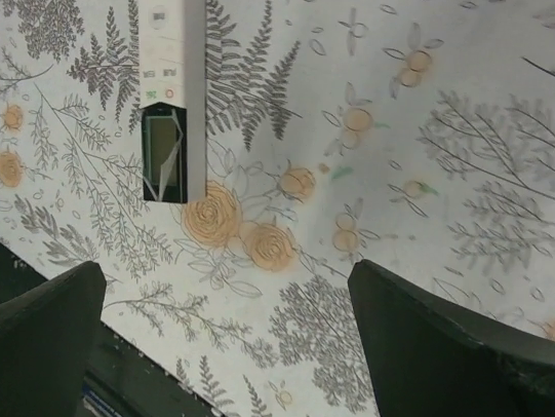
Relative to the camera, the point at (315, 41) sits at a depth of 0.224 meters.
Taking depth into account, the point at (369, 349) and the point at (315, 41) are 0.154 meters apart.
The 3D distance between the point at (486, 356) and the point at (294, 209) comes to 0.169 meters.
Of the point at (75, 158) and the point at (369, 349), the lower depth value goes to the point at (369, 349).
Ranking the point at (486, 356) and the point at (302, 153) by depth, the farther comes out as the point at (302, 153).
